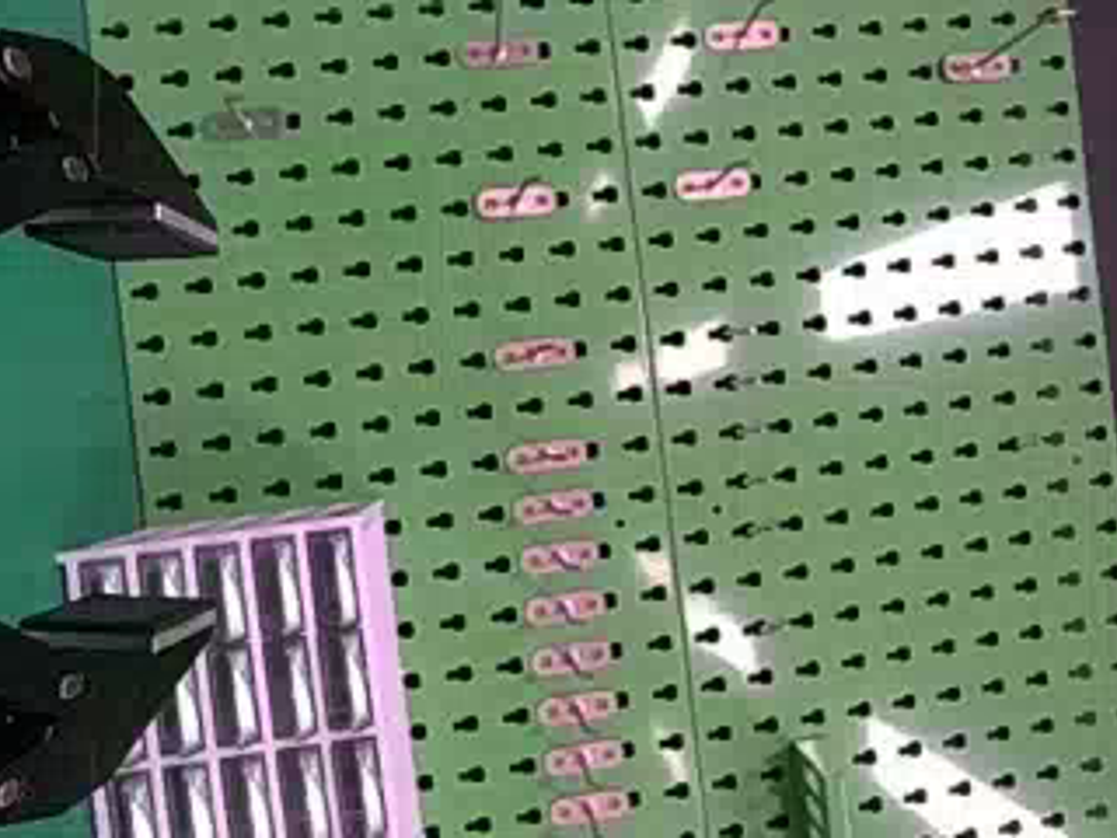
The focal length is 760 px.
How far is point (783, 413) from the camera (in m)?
0.76
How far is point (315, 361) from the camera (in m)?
0.72
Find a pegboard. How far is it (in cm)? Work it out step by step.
Location: (829, 403)
Opposite edges: (137, 419), (1111, 419)
Apparent size = 1111 - 137 = 974 px
Actual size ≈ 99.1 cm
Depth = focal length · actual size / apparent size = 760 · 99.1 / 974 = 77.3 cm
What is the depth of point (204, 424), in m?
0.71
